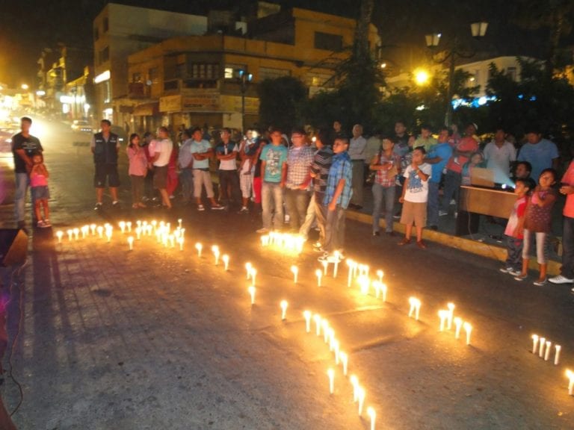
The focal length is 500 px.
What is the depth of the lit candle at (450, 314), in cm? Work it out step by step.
Opposite edges: (450, 302), (449, 330)
Real span ≈ 30.7 cm
Span in the image = √((450 - 449)² + (330 - 302)²) = 28 px
Depth = focal length × real span / span in the image = 500 × 30.7 / 28 = 548.2 cm
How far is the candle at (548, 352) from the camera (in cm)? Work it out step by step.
Opposite edges: (549, 341), (546, 360)
Real span ≈ 18.8 cm
Span in the image = √((549 - 546)² + (360 - 341)²) = 19 px
Depth = focal length × real span / span in the image = 500 × 18.8 / 19 = 494.7 cm
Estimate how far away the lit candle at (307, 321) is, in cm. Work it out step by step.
Opposite edges: (307, 310), (307, 332)
Real span ≈ 24.0 cm
Span in the image = 332 - 310 = 22 px
Depth = focal length × real span / span in the image = 500 × 24.0 / 22 = 545.5 cm
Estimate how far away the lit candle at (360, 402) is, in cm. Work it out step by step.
Opposite edges: (361, 386), (361, 415)
Real span ≈ 21.6 cm
Span in the image = 415 - 386 = 29 px
Depth = focal length × real span / span in the image = 500 × 21.6 / 29 = 372.4 cm
